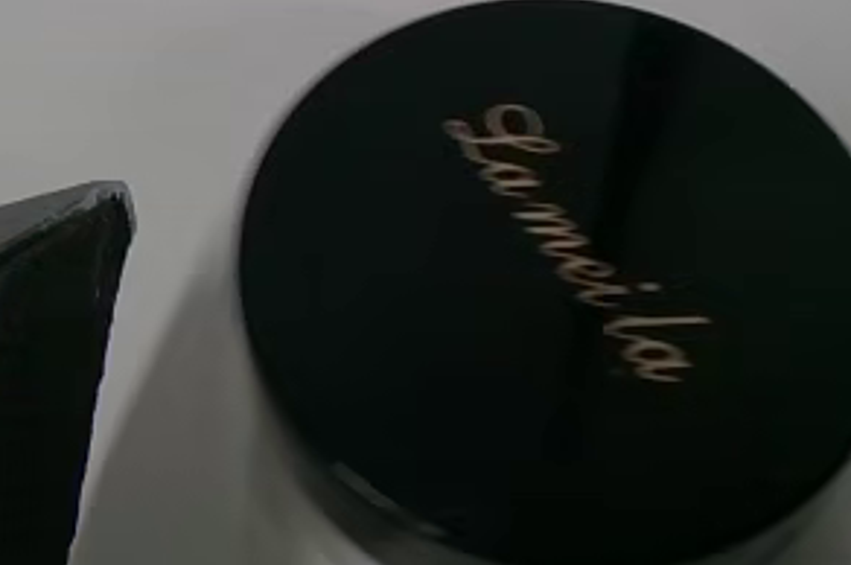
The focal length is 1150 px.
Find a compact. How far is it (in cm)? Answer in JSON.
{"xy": [569, 313], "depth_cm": 9.0}
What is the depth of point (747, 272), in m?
0.092
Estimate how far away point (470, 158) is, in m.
0.098
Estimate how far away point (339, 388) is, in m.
0.087
